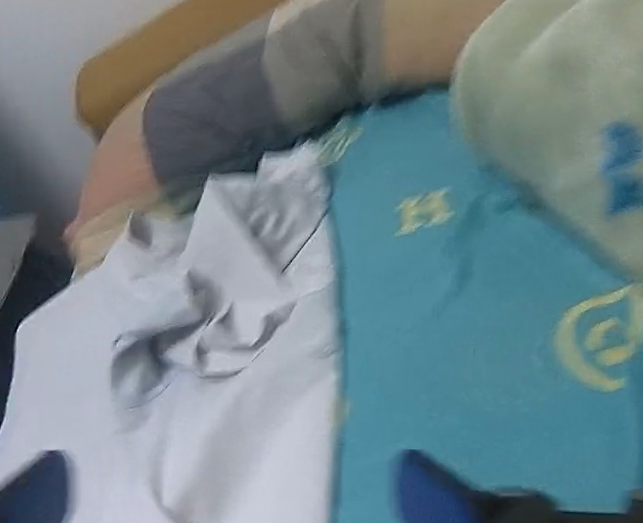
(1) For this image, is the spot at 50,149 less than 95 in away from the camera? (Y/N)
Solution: Y.
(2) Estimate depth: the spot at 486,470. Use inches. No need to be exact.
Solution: Around 11 in.
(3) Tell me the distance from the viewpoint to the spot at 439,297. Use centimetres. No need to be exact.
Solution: Around 40 cm.
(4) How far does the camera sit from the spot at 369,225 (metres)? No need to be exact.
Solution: Around 0.50 m.
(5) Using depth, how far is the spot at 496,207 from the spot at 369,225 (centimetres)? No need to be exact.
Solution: Around 11 cm.
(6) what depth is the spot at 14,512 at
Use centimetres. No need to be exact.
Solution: Around 9 cm.
